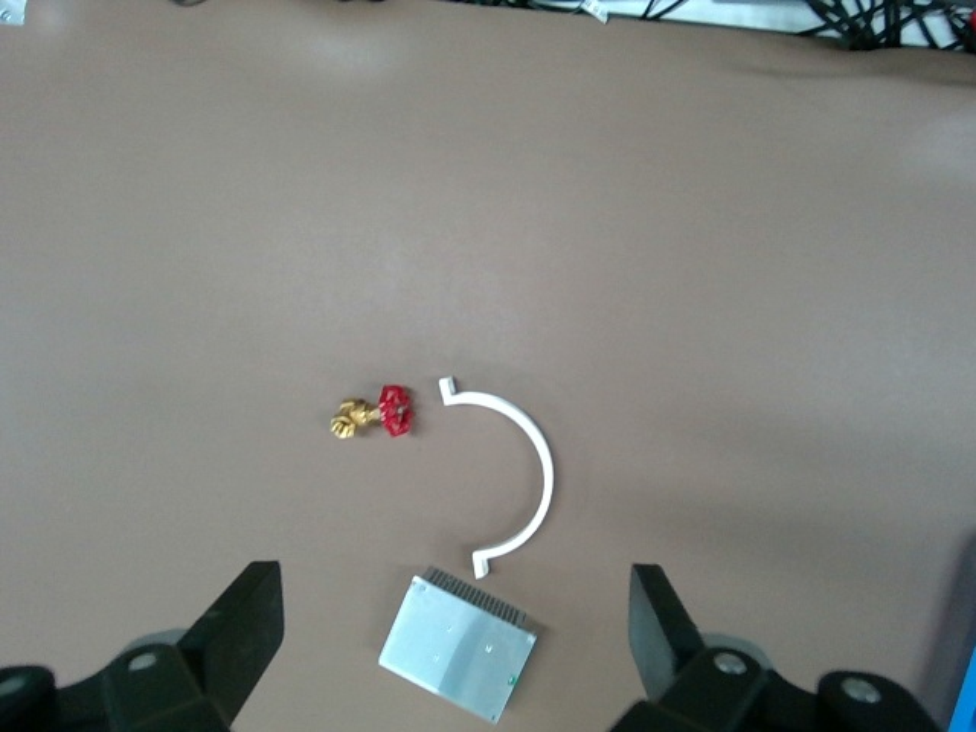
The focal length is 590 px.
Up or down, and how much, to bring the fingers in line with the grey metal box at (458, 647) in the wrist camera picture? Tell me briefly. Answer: Moving 0.236 m down aligns it.
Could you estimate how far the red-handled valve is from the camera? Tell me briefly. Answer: Looks like 0.585 m.
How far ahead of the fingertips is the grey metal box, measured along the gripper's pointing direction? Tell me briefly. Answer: 0.382 m from the fingertips.
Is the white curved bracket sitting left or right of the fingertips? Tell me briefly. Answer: Right for the white curved bracket.
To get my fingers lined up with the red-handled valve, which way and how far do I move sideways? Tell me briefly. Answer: About 0.106 m left, I think.
